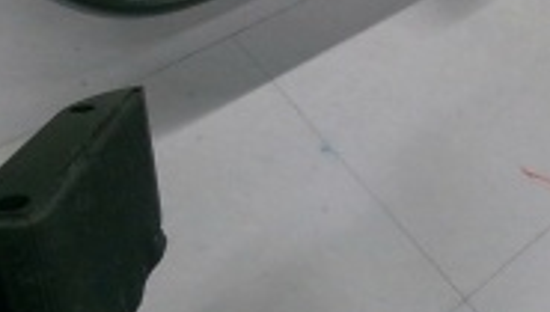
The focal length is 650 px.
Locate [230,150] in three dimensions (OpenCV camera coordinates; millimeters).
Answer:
(-10, -1, 160)

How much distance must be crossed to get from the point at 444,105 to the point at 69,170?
0.377 ft

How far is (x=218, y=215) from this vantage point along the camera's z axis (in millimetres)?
151

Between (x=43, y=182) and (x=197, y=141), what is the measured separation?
0.081 metres

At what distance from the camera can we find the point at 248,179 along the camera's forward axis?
0.156 metres

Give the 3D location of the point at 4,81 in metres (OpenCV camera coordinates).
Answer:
(-0.065, -0.018, 0.167)

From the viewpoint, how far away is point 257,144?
16.1cm

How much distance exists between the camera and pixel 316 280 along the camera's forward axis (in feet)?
0.471

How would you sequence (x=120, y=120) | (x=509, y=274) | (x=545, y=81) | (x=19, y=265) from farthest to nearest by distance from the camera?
(x=545, y=81), (x=509, y=274), (x=120, y=120), (x=19, y=265)

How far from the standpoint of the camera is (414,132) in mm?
166

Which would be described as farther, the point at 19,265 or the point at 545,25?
the point at 545,25

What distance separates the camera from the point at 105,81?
0.555ft

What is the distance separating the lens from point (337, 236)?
149mm

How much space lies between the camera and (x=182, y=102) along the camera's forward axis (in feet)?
0.547

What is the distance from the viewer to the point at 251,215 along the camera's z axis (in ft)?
0.496

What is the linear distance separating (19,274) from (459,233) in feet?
0.348

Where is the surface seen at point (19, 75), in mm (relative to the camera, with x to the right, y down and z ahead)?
(-62, -19, 169)

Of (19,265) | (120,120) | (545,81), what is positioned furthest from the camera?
(545,81)

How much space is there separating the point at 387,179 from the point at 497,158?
0.103 ft

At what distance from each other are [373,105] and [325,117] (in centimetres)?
1.4

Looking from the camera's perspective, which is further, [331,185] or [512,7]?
[512,7]

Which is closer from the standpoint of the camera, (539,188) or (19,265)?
(19,265)

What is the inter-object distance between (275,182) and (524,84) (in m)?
0.079
